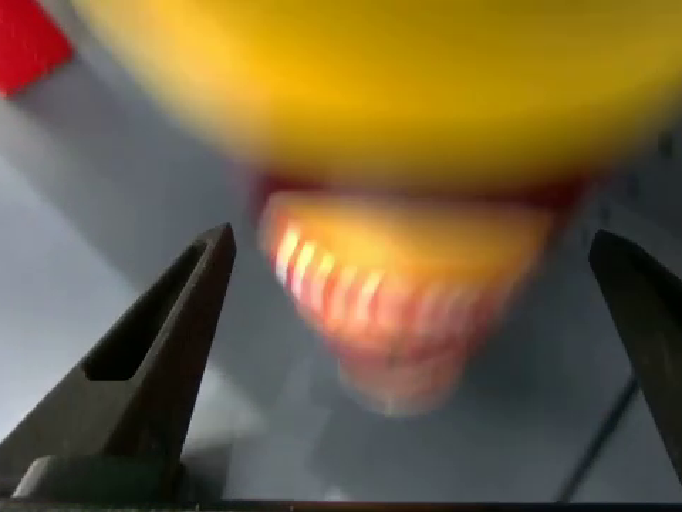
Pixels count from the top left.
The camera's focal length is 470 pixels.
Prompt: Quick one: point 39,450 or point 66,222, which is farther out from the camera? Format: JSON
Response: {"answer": "point 66,222"}

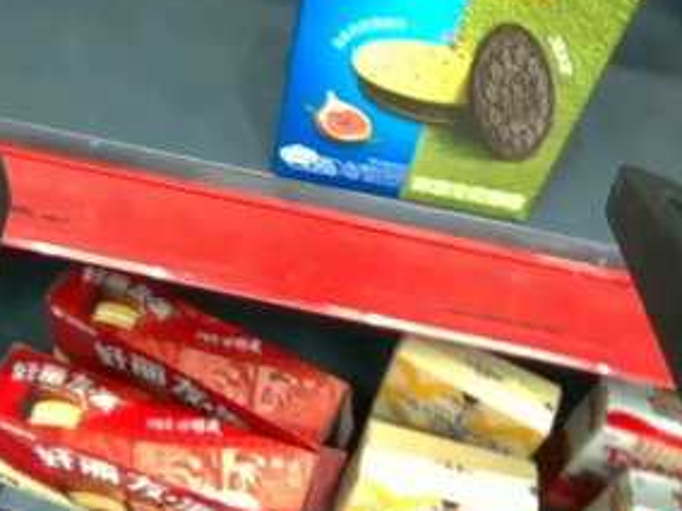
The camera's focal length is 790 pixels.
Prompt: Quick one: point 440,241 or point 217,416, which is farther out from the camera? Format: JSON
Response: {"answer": "point 217,416"}

